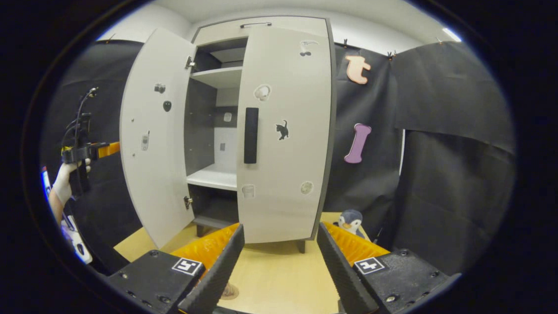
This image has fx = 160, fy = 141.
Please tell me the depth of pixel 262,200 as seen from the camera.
16.2 inches
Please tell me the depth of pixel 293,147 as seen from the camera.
15.9 inches
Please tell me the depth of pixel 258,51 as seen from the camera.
12.5 inches
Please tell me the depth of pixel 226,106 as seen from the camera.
26.8 inches
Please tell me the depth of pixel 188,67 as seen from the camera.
16.3 inches
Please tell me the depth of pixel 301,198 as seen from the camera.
17.4 inches
